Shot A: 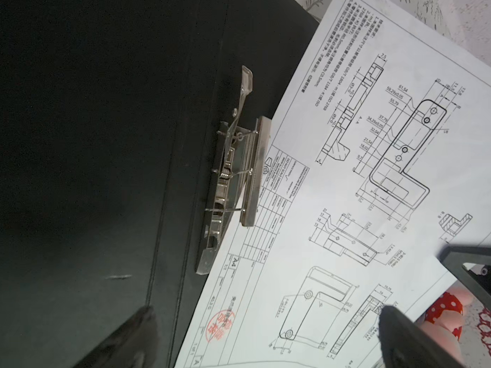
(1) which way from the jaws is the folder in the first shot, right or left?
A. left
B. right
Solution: A
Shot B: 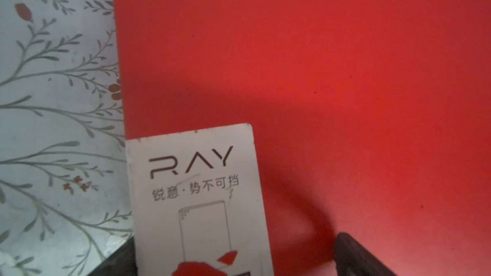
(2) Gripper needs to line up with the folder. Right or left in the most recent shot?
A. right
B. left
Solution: A
